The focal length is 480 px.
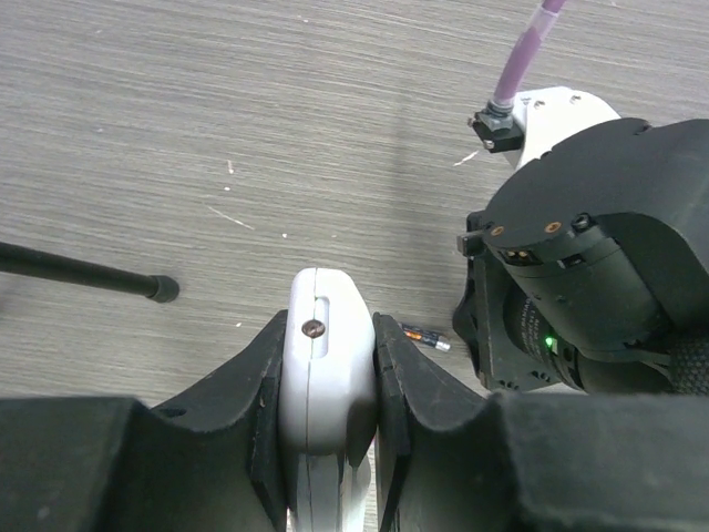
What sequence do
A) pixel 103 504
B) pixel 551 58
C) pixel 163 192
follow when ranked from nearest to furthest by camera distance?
1. pixel 103 504
2. pixel 163 192
3. pixel 551 58

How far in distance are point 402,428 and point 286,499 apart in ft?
0.160

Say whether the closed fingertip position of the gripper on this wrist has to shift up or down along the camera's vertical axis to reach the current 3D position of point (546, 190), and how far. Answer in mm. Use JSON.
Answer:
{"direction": "up", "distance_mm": 42}

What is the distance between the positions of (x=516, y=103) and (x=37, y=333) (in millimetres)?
328

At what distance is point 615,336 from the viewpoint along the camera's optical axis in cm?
14.5

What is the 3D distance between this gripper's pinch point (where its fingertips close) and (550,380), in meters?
0.168

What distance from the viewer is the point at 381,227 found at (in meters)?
0.367

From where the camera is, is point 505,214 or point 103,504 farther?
point 505,214

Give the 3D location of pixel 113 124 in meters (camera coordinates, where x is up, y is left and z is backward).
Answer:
(0.106, 0.182, -0.354)

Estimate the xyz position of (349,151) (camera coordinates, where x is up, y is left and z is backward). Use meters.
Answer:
(0.090, 0.004, -0.377)

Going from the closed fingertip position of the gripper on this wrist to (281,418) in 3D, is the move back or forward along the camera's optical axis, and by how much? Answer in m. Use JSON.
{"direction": "back", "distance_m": 0.054}

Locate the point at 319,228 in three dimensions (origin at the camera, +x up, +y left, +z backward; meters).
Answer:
(0.028, 0.026, -0.359)

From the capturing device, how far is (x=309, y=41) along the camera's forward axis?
0.394 meters

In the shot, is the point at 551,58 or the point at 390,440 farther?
the point at 551,58

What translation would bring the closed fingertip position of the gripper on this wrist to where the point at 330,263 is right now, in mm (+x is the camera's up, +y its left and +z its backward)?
(21, 10, -206)

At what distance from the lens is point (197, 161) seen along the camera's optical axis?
0.357 metres

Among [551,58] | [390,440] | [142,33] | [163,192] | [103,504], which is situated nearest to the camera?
[103,504]

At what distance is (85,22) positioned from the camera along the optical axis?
1.211 feet

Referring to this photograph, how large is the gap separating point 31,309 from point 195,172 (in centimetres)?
14.7

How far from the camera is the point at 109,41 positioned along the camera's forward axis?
36.8 centimetres

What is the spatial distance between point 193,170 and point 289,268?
0.104 meters

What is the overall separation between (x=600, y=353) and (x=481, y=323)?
0.327 ft

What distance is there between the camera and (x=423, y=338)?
0.347 m

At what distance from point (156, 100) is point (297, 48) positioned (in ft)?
0.395

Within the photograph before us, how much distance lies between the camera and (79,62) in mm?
361

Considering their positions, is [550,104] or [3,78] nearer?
[550,104]

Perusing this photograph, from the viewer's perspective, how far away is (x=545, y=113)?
22.7cm
